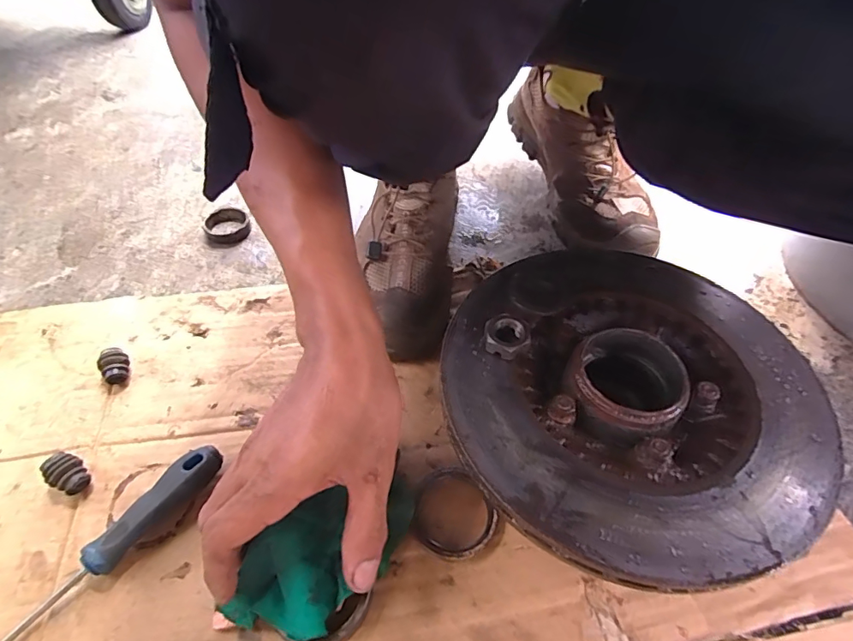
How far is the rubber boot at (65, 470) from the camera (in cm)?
34.1
